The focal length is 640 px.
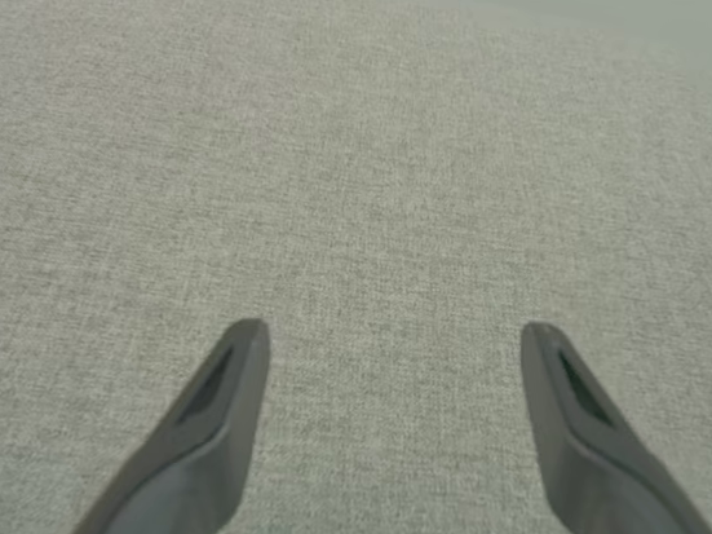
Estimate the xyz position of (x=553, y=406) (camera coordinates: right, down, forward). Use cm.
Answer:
(2.7, 1.9, 8.5)

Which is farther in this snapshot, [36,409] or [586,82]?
[586,82]

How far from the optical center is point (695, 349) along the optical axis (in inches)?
7.44

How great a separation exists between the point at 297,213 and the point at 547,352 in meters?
0.125

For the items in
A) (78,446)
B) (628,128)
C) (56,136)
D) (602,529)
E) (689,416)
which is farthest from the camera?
(628,128)

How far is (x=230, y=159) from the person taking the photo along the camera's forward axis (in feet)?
0.726

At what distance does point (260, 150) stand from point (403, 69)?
0.308ft

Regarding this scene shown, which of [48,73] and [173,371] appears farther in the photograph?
[48,73]

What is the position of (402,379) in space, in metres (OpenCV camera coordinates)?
(0.013, 0.030, 0.168)

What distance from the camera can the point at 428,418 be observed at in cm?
16.1

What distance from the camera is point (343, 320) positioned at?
179mm

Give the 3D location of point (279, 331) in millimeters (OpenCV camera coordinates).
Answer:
(-21, 18, 173)

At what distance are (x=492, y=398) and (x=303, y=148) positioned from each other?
4.55 inches

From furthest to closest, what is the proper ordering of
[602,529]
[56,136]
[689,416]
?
[56,136] → [689,416] → [602,529]

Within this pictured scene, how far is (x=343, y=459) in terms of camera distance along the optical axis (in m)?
0.151

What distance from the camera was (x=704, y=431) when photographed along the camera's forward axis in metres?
0.169

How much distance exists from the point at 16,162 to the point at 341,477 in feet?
0.480

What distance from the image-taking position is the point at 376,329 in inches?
6.99

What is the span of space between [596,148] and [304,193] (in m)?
0.129

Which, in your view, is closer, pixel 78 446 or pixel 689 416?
pixel 78 446

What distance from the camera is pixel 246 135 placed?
0.232 meters

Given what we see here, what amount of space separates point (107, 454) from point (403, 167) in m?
0.140

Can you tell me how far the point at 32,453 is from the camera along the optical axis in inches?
5.60
